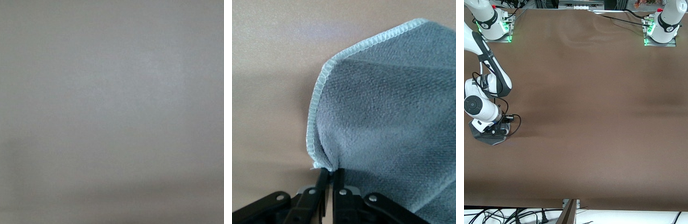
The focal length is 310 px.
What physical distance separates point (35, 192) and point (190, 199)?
280mm

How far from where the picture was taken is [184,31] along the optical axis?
0.530 meters

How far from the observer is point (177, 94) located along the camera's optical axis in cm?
53.3

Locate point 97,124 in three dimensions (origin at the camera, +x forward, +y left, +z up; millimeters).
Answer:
(551, 25, -23)

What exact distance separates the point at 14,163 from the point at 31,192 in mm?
61

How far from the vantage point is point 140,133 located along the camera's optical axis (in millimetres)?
542

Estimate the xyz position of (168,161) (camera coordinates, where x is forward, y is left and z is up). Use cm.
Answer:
(53.7, -10.0, -8.7)

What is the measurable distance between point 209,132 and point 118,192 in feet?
0.632

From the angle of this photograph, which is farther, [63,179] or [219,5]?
[63,179]

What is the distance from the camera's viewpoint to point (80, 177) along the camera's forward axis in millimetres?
557

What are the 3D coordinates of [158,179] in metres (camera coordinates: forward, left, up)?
(0.540, -0.082, -0.119)

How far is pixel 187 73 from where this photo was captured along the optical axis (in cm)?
53.1

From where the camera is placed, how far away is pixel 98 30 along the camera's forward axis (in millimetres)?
548

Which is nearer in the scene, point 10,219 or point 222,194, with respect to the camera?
point 222,194

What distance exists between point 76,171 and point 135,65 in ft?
0.695

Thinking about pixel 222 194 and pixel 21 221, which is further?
pixel 21 221

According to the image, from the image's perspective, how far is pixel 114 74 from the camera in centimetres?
54.6

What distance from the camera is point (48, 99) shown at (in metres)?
0.561

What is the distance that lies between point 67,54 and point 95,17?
78 mm

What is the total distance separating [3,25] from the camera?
56.8cm

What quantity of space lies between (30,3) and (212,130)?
37.9 centimetres
